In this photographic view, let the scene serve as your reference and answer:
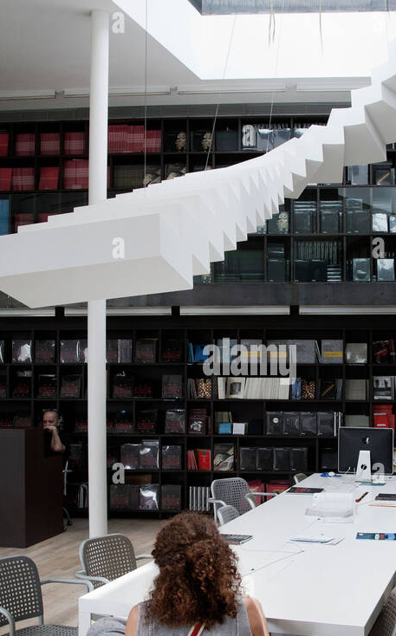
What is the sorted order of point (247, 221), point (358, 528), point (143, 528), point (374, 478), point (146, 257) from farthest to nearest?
1. point (143, 528)
2. point (374, 478)
3. point (358, 528)
4. point (247, 221)
5. point (146, 257)

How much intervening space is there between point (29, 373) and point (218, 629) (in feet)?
27.8

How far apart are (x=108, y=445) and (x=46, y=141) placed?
4.17 meters

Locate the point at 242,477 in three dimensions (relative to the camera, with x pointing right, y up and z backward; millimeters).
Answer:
(578, -2090, -10361)

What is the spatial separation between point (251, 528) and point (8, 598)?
1848mm

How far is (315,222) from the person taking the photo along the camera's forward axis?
10.1 m

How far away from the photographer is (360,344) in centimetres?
1039

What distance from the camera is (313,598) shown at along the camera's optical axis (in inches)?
144

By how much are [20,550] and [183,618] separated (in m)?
6.24

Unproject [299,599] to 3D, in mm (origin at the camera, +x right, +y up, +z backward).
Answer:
(476, -1325, -3645)

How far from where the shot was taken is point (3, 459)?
874 centimetres

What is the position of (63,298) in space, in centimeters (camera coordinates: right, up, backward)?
(-51, 7, -309)

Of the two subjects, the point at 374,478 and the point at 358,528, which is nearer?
the point at 358,528

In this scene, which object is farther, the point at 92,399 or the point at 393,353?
the point at 393,353

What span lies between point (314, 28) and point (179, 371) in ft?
15.0

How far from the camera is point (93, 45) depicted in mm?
8332

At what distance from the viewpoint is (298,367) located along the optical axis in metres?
10.4

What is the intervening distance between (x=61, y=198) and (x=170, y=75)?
194 cm

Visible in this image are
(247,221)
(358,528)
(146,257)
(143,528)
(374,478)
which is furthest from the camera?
(143,528)

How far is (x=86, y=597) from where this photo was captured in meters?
3.76

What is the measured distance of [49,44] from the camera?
29.9ft

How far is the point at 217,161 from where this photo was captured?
1086 cm

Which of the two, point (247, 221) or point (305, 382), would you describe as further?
point (305, 382)
